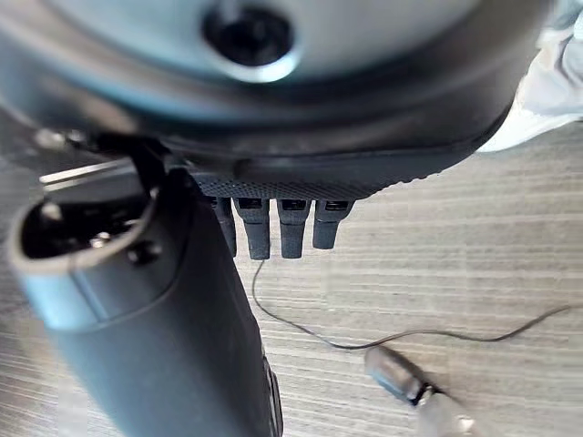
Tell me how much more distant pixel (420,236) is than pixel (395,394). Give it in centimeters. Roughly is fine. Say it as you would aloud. Eleven centimetres
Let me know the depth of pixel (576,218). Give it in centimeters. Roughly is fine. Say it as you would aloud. Fifty-four centimetres
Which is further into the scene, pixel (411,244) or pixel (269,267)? Pixel (269,267)
